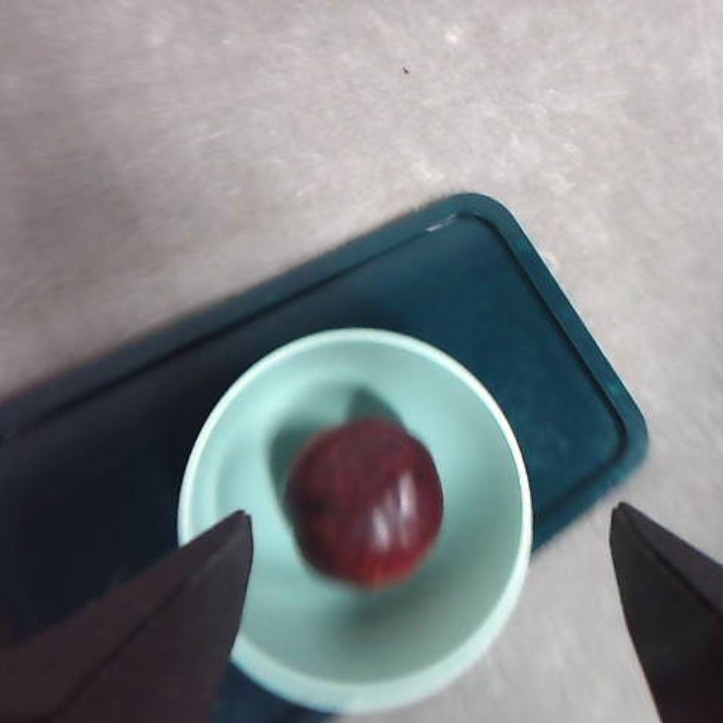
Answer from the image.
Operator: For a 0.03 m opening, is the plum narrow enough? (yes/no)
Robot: no
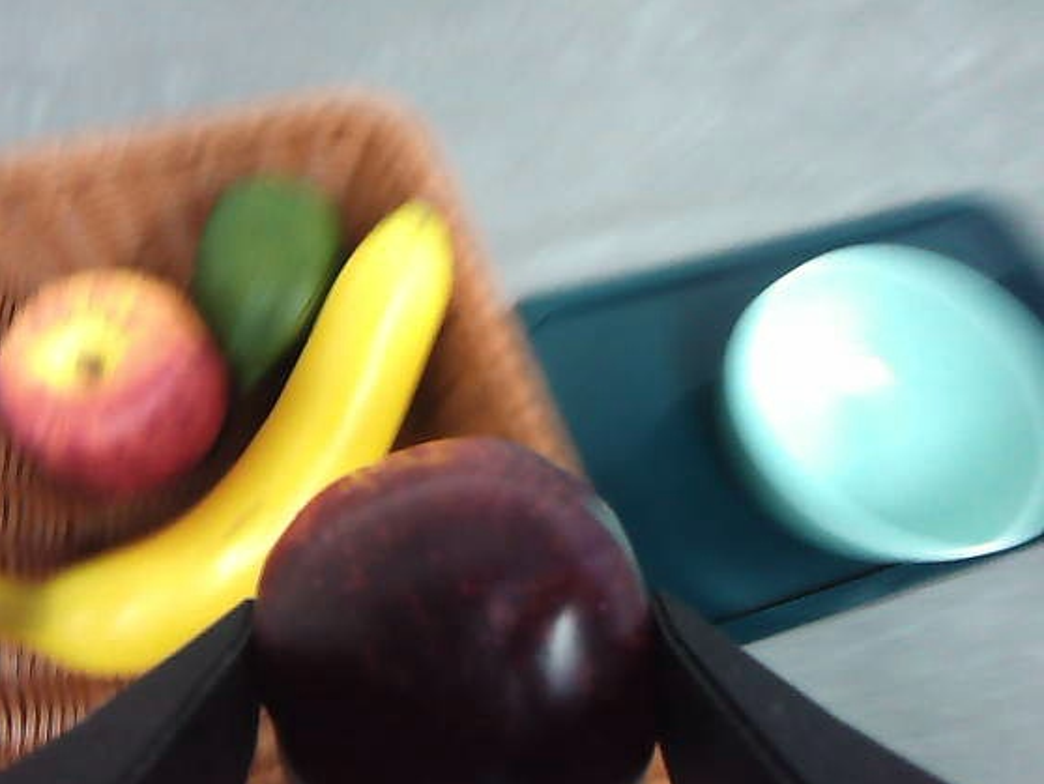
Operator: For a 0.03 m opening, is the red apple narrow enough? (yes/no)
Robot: no
